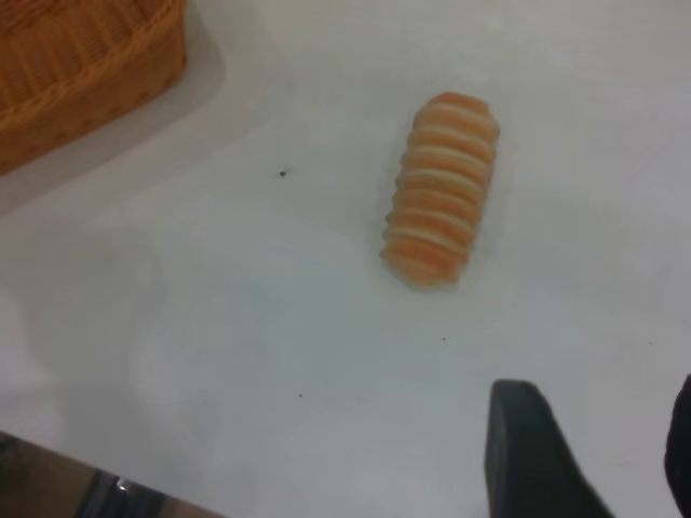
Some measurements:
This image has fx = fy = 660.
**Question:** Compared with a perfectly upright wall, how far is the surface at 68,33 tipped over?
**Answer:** about 50 deg

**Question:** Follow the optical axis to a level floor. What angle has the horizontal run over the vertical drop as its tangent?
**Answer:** about 24 deg

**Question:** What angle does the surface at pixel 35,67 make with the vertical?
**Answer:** about 82 deg

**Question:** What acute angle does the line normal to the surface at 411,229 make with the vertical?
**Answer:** about 14 deg

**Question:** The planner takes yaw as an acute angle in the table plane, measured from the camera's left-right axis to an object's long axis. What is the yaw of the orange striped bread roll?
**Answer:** about 75 deg

